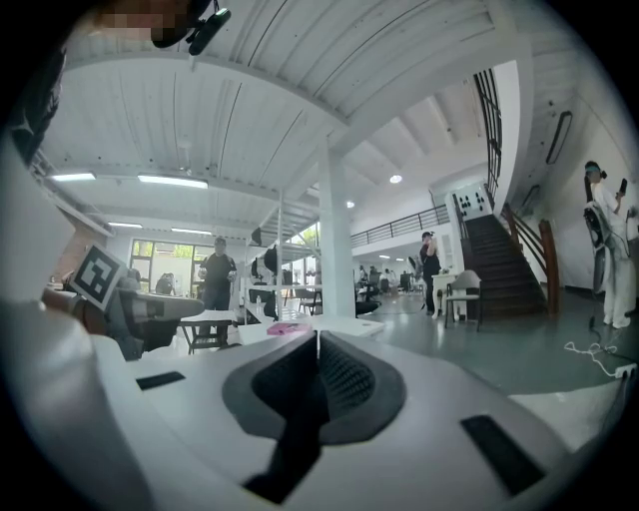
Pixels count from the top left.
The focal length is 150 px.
[request] Give me the depth of the point at (267, 196). Report lengths in m. Use a full sentence.
[reply] Along the camera's viewing axis, the point at (267, 196) is 2.69 m out.
[request] need distance the point at (267, 196) to the point at (239, 139)
Report lengths in m. Use a full sentence.
[reply] A straight line from the point at (267, 196) to the point at (239, 139) would be 1.21 m long.
[request] If you stretched a string from the point at (400, 342) straight to the point at (399, 179), how long would it be? Report lengths in m. Use a full sentence.
[reply] Between the point at (400, 342) and the point at (399, 179), the distance is 6.48 m.
